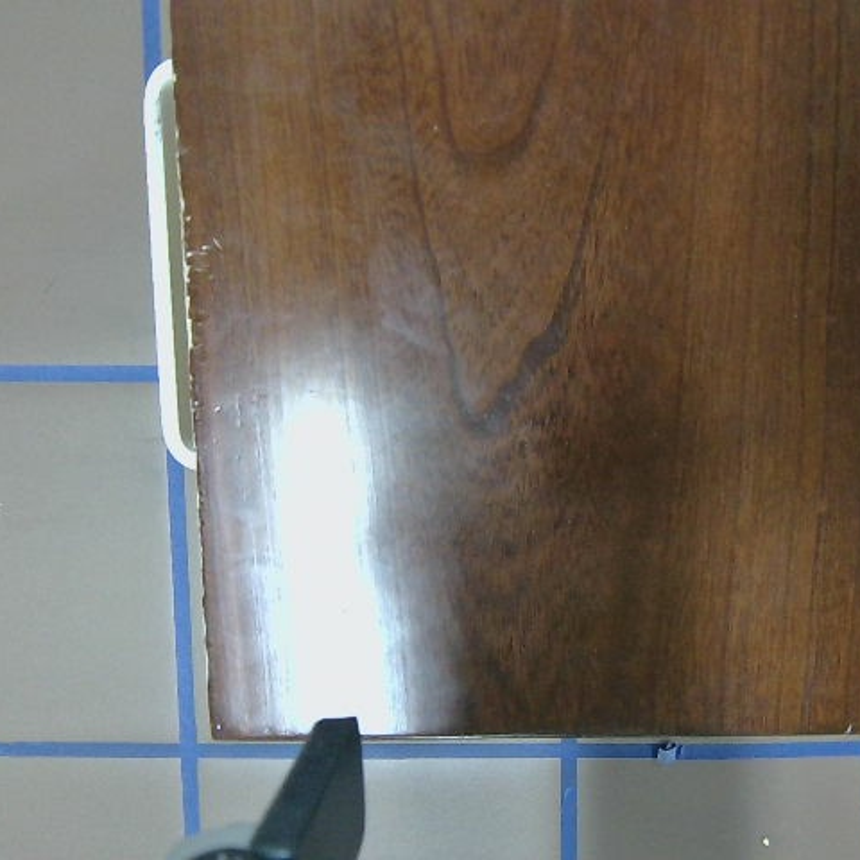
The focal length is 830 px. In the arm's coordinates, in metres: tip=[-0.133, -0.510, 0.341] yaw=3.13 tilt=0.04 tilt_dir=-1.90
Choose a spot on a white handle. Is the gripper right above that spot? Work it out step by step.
White handle: at (158, 156)
Spot straight below the gripper: (577, 567)
Error right in the image ~ -0.162 m
Error up in the image ~ 0.158 m
Image right, in the arm's axes = (cos(yaw), sin(yaw)) = (cos(3.13), sin(3.13)) = (-1.000, 0.012)
Image up, in the arm's axes = (-sin(yaw), cos(yaw)) = (-0.012, -1.000)
Move = error right * image right + error up * image up = -0.162 * (-1.000, 0.012) + 0.158 * (-0.012, -1.000) = (0.160, -0.160) m
Target = tip + move = (-0.133, -0.510) + (0.160, -0.160) = (0.027, -0.670) m
Distance to move = sqrt(0.160**2 + (-0.160)**2) = 0.226 m
Lined up (within 0.02 m)? 0.226 >= 0.02, so no
